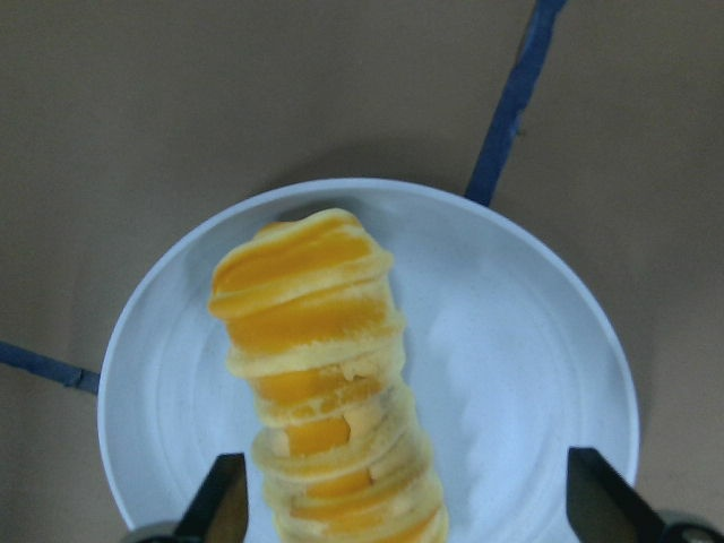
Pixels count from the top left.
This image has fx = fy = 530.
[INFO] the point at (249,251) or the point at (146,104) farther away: The point at (146,104).
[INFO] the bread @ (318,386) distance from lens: 16.8 centimetres.
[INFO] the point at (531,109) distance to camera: 18.9 centimetres.
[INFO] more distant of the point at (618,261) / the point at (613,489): The point at (618,261).
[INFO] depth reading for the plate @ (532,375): 20.5 centimetres.
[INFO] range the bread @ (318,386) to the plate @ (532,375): 8.8 centimetres.
